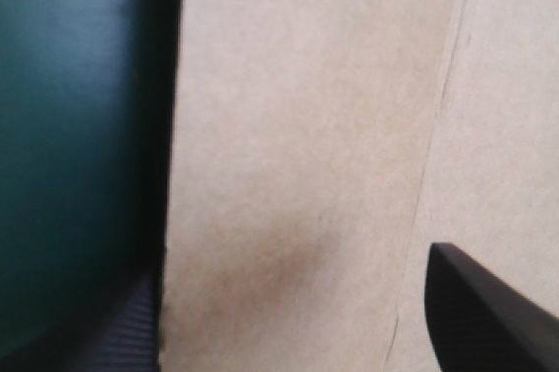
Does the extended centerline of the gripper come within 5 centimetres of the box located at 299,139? Yes
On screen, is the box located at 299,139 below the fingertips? No
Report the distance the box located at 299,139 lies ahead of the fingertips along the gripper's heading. 12 millimetres
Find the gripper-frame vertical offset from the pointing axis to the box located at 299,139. Up by 33 millimetres
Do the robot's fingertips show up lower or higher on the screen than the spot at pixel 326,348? Higher
